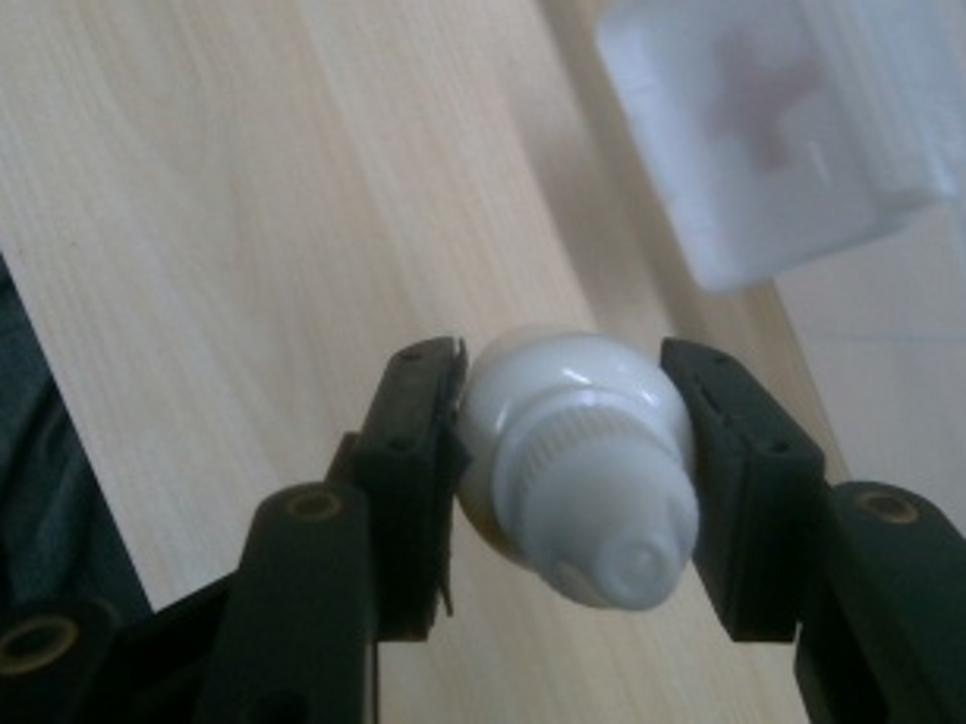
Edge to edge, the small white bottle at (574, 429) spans 2.7 cm.
